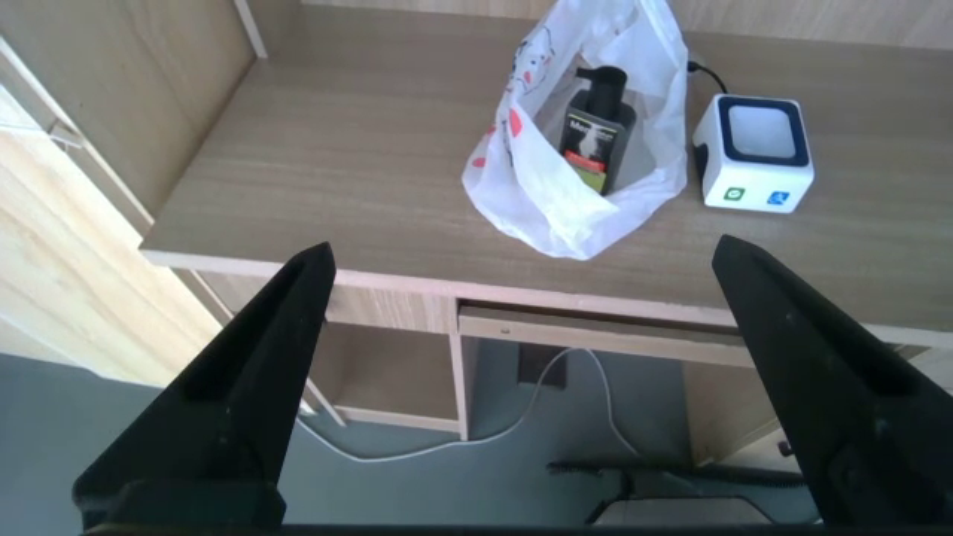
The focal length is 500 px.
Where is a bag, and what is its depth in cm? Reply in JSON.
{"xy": [512, 177], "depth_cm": 46.8}
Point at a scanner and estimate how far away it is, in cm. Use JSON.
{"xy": [760, 149], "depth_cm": 48.4}
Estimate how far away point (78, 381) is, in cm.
116.5
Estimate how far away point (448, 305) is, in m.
0.527
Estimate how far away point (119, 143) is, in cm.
47.5
